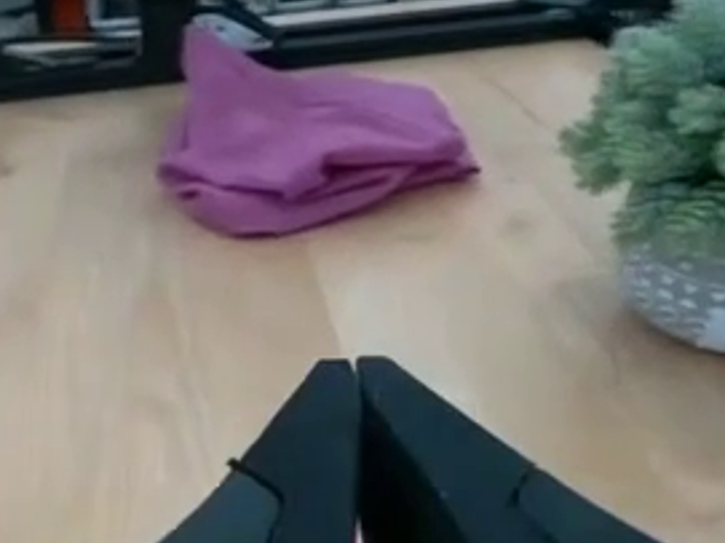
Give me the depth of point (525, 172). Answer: 55.9 centimeters
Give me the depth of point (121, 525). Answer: 31.1 centimeters
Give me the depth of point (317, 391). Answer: 9.5 centimeters
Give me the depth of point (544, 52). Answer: 77.6 centimeters
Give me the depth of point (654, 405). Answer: 36.9 centimeters
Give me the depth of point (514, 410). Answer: 36.6 centimeters
